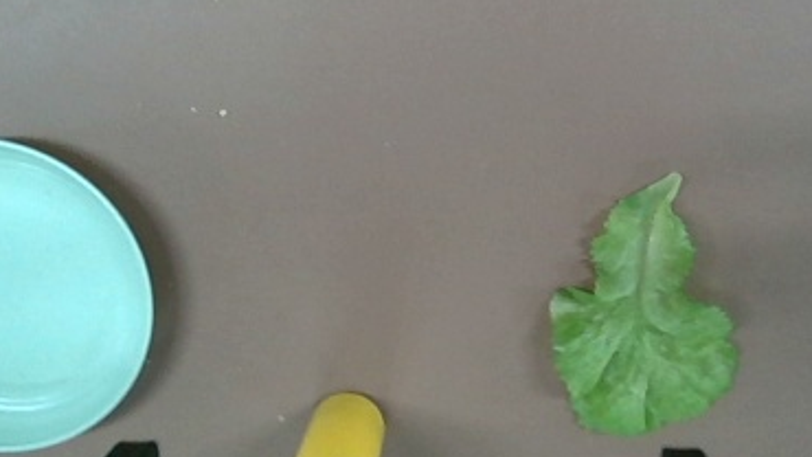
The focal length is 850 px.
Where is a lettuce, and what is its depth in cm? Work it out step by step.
Position in the image: (644, 343)
Endpoints: (601, 226), (672, 423)
Span in pixels = sqrt((672 - 601)**2 + (423 - 226)**2) = 209 px
Physical span ~ 14.0 cm
Depth = focal length * physical span / span in pixels = 850 * 14.0 / 209 = 56.9 cm
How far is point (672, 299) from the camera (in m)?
0.526
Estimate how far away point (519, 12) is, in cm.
50.6
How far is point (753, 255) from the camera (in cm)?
53.6
